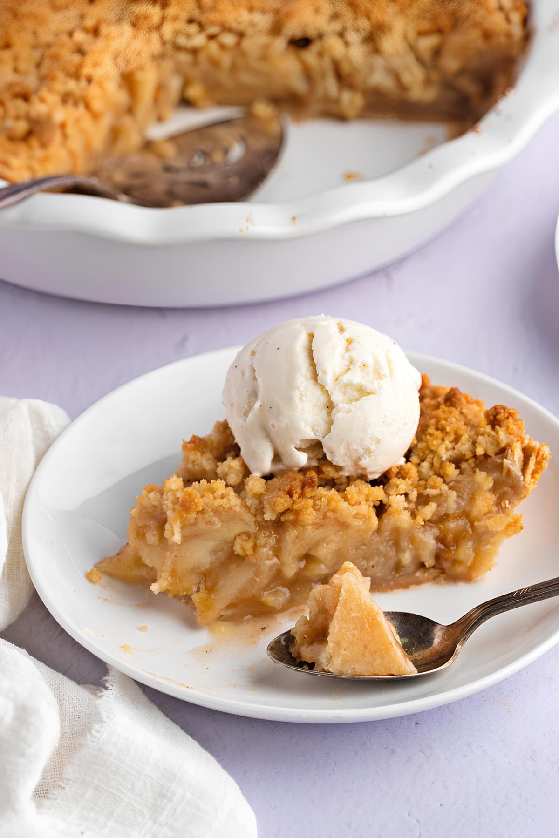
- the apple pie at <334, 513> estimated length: 0.12m
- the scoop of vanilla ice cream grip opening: 0.05m
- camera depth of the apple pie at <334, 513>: 0.36m
